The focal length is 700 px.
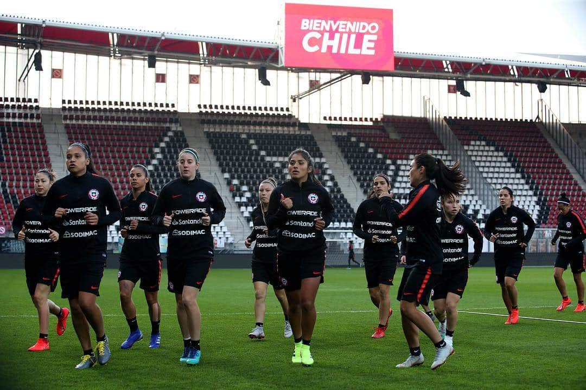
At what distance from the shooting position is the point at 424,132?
43906mm

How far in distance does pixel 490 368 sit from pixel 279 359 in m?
2.25

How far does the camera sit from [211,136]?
39.3 meters

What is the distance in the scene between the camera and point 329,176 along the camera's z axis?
3772 centimetres

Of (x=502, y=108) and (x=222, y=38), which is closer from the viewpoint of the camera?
(x=222, y=38)

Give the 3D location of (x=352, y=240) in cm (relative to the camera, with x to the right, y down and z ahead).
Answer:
(277, 210, 3256)

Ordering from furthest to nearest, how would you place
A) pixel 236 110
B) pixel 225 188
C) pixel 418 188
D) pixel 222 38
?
1. pixel 236 110
2. pixel 225 188
3. pixel 222 38
4. pixel 418 188

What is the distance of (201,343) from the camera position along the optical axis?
352 inches

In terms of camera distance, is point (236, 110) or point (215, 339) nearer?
point (215, 339)

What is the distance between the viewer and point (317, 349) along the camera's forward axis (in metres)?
8.52

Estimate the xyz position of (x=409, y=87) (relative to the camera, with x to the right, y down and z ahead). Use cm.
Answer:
(789, -727, 4753)

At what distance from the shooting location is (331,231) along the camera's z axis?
31.1 m

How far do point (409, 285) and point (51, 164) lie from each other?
101 feet

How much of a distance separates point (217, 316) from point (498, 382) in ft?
21.6

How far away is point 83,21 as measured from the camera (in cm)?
2819

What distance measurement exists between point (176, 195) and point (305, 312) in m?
1.91

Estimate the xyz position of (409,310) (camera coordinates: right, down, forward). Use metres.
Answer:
(1.16, 1.14, 6.99)

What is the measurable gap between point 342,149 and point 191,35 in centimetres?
1374

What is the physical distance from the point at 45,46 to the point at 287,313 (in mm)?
26512

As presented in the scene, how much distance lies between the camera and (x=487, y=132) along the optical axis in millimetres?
44250

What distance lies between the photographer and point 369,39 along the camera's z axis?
30.1 meters

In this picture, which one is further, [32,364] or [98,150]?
[98,150]

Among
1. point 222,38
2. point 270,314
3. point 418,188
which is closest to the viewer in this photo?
point 418,188
